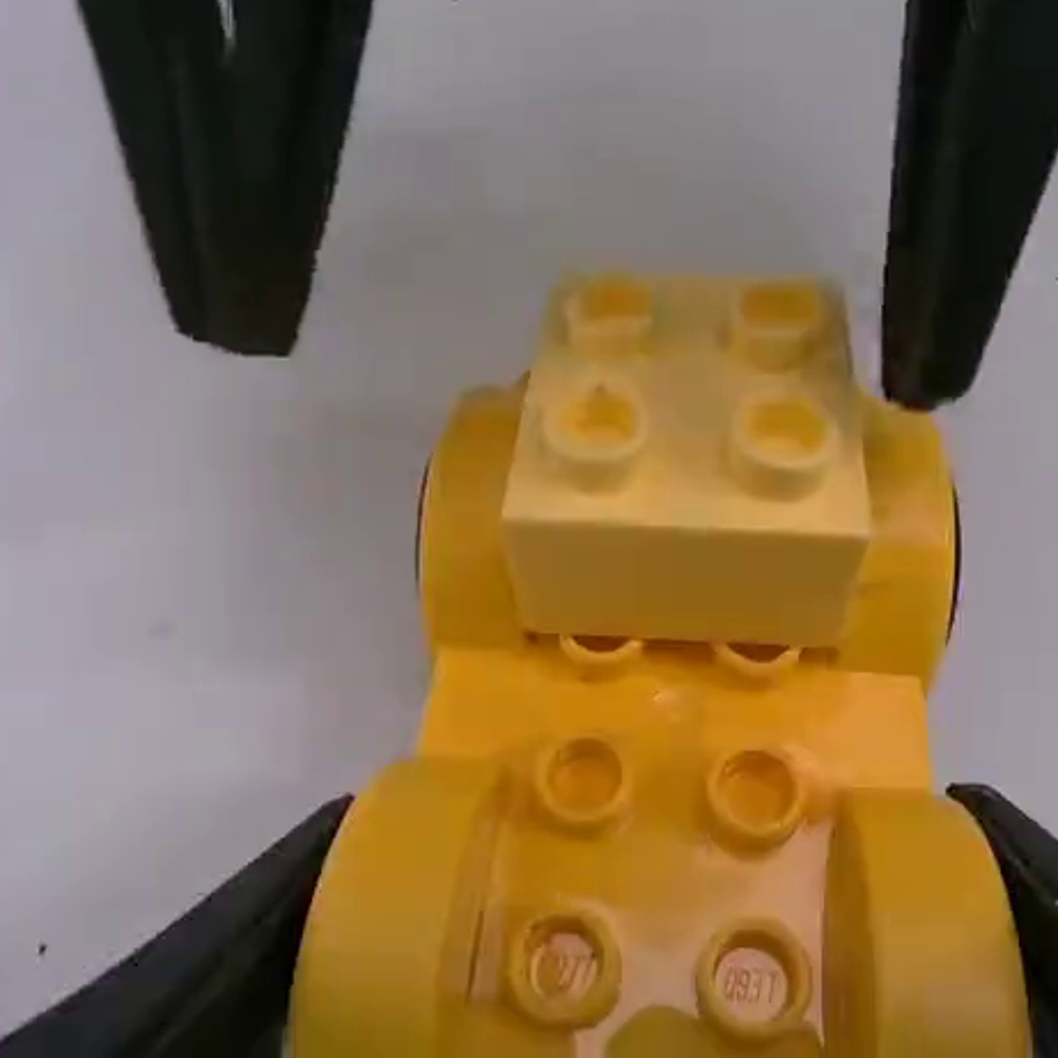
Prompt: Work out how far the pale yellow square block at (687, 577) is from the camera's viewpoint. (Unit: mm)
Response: approx. 82 millimeters

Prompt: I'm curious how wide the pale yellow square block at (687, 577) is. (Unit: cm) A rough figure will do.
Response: approx. 3 centimeters

